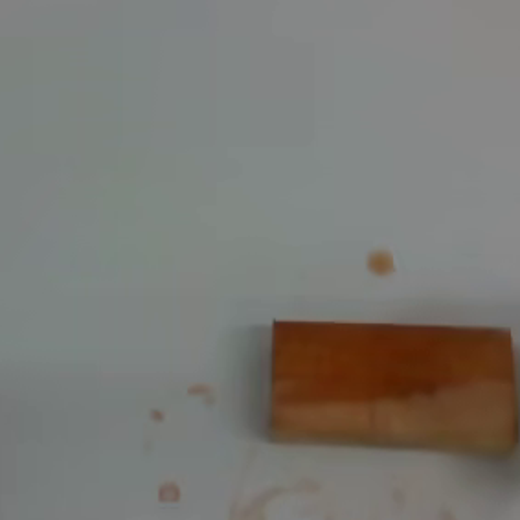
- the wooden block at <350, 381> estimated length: 2 in
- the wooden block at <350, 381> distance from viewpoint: 11 in
